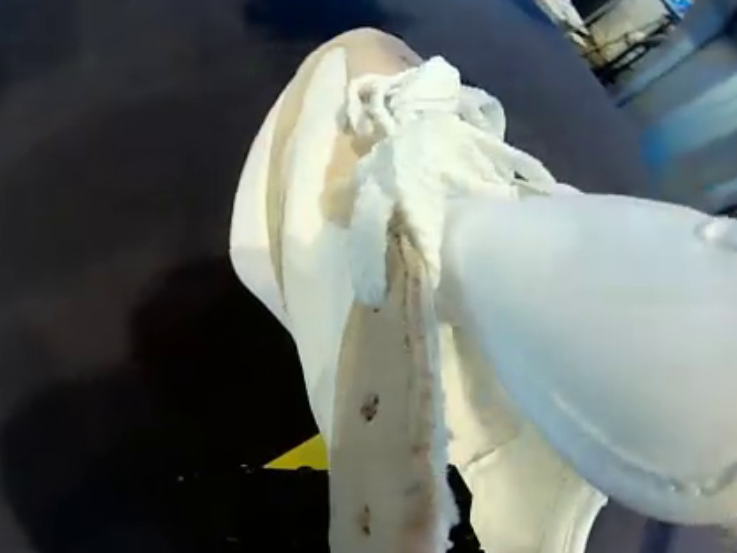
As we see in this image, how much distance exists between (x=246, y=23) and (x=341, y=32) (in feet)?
0.220

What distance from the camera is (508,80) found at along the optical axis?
0.879ft

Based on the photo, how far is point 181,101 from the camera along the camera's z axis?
175 millimetres

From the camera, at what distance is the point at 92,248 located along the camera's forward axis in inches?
5.68

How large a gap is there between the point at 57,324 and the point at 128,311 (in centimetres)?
4.0

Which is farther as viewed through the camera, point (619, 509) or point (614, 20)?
point (614, 20)

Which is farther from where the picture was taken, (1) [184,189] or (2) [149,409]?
(1) [184,189]

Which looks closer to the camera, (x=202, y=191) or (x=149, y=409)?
(x=149, y=409)

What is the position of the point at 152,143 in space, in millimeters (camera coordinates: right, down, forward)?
(-113, -71, 165)

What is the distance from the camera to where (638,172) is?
12.51 inches

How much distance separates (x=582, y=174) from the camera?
0.891 feet

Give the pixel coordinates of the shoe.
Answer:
(379, 384)

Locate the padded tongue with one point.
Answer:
(654,357)

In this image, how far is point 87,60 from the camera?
0.159 metres

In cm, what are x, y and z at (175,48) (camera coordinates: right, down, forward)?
(-11.9, -14.6, 18.1)

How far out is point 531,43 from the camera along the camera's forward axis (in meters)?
0.304

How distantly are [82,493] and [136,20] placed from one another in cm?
29.0

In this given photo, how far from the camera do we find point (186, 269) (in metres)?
0.159

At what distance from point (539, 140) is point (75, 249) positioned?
31.8 cm
